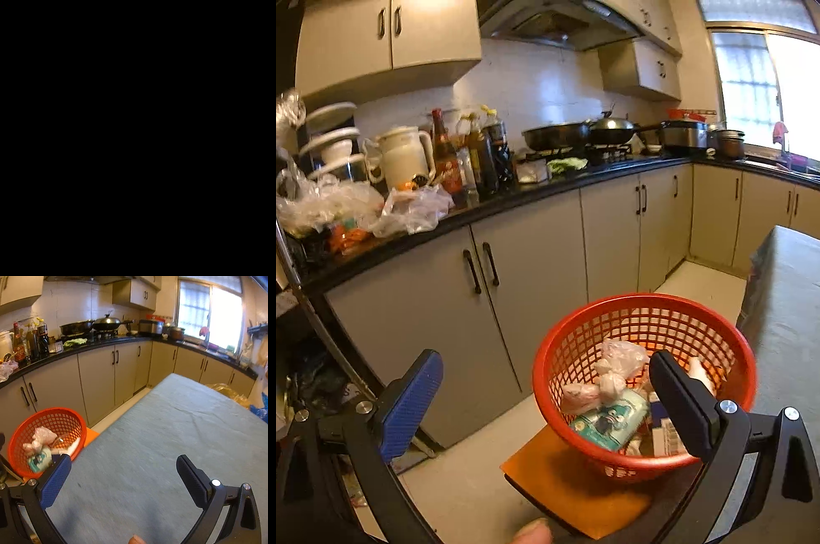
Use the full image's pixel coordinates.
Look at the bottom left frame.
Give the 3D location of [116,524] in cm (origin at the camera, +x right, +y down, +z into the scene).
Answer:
(-2.1, 15.7, 11.9)

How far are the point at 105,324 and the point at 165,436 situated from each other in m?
1.28

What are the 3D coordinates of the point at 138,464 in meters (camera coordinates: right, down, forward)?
(0.010, 0.093, 0.206)

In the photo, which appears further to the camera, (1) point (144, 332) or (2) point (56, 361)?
(1) point (144, 332)

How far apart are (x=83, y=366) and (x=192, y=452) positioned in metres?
0.86

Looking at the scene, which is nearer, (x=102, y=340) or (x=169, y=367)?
(x=102, y=340)

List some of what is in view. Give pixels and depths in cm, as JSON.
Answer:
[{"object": "table", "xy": [177, 441], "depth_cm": 25.5}]

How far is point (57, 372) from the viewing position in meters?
0.67

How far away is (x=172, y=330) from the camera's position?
1558 millimetres

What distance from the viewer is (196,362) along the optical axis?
134.8cm

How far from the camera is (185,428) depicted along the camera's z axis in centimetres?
28.8

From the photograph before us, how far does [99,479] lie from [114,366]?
1081mm

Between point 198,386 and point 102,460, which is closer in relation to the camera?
point 102,460

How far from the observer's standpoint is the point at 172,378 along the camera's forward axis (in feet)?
1.69

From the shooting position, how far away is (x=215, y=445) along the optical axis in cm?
25.2

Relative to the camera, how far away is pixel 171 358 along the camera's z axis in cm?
150.2

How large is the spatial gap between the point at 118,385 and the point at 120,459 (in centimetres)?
116.6

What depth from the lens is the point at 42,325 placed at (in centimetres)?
54.1
